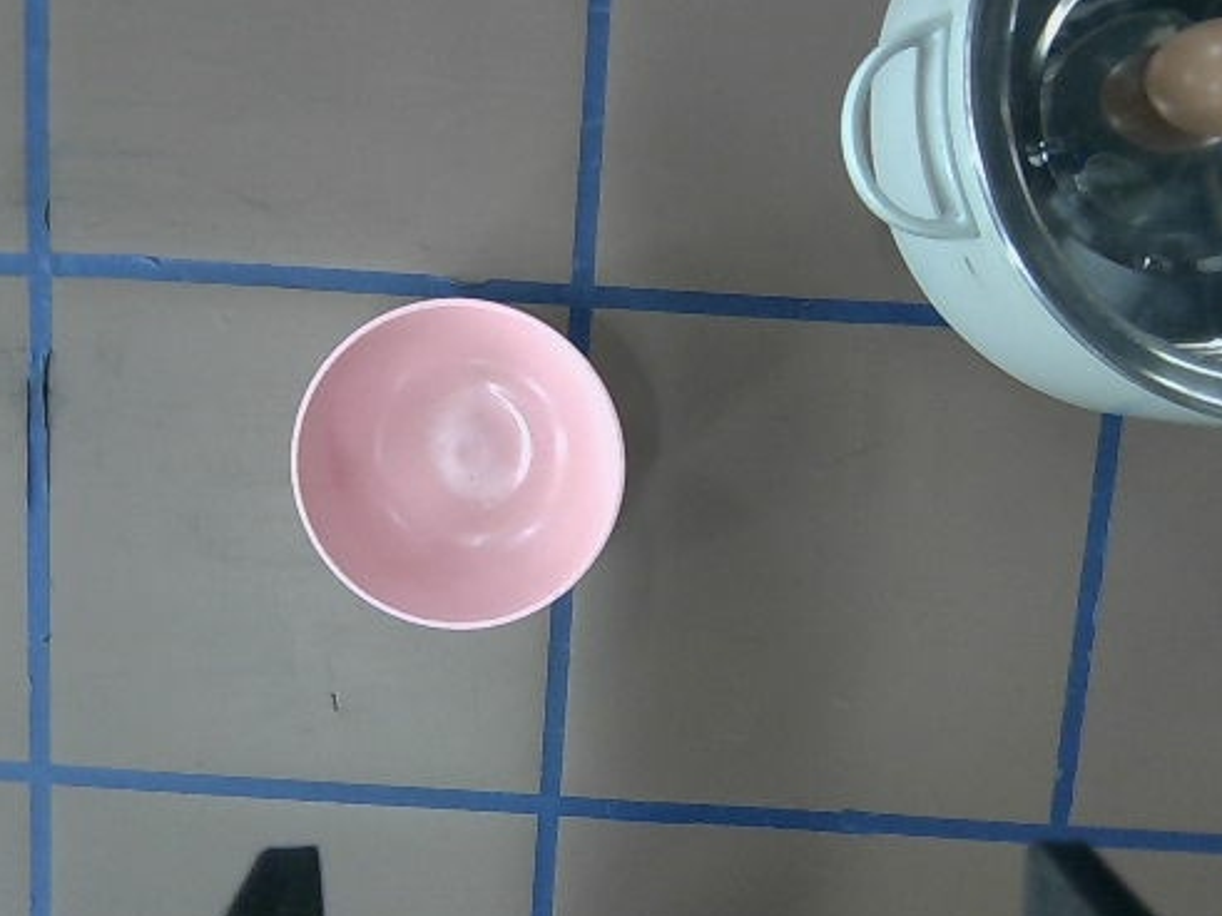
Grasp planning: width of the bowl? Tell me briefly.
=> It's about 5.3 inches across.
